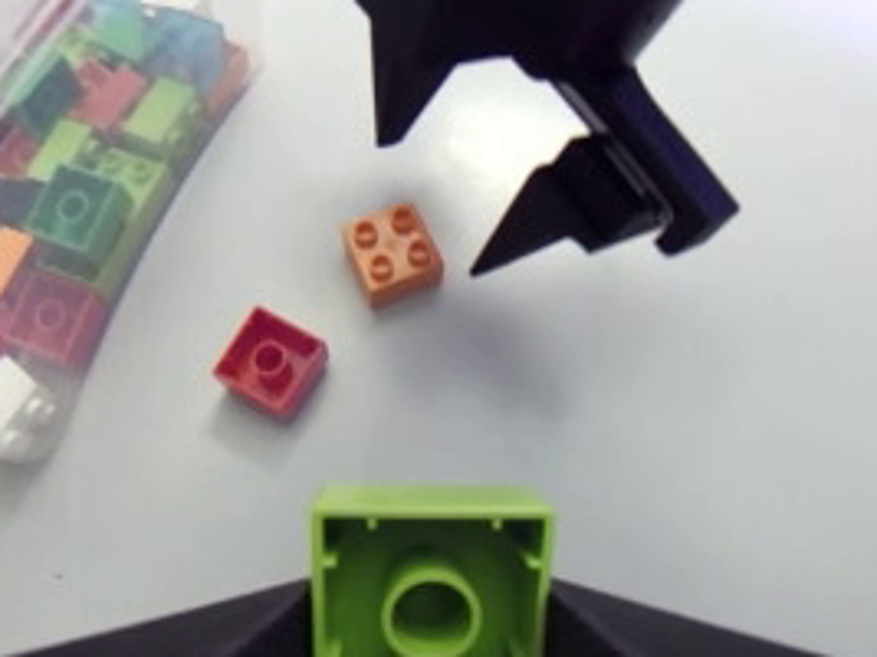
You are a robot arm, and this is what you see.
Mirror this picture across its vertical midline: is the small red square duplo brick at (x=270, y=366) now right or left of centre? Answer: Right
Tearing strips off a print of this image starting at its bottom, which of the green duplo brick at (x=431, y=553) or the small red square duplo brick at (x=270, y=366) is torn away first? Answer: The green duplo brick
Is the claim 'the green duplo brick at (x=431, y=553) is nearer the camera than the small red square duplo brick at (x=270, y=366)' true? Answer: Yes
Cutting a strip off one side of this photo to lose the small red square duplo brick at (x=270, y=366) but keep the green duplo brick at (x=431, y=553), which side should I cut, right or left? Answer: Left
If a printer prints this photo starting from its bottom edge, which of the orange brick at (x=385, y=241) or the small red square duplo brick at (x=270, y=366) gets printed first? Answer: The small red square duplo brick
